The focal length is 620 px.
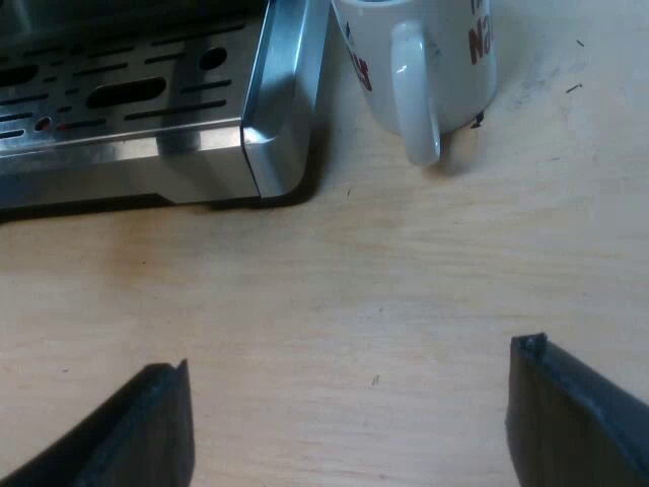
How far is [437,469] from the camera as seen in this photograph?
271 mm

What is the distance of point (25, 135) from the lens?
1.274ft

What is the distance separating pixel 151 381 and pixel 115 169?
0.961ft

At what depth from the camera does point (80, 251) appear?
1.326 ft

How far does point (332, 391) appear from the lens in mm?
304

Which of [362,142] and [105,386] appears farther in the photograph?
[362,142]

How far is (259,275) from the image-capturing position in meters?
0.353

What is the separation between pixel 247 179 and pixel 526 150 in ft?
0.511

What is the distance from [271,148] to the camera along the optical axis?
1.100 feet

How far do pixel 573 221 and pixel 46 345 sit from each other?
305mm

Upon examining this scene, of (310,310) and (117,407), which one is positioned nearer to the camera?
(117,407)

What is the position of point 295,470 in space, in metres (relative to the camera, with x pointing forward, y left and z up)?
(0.289, 0.018, -0.100)

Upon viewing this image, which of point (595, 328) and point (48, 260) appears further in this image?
point (48, 260)

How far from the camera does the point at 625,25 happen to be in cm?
36.8

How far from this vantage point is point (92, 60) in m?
0.410

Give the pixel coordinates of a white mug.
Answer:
(426, 52)

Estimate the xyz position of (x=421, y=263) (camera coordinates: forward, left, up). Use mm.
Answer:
(326, -46, -5)

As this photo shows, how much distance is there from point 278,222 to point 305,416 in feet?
0.395
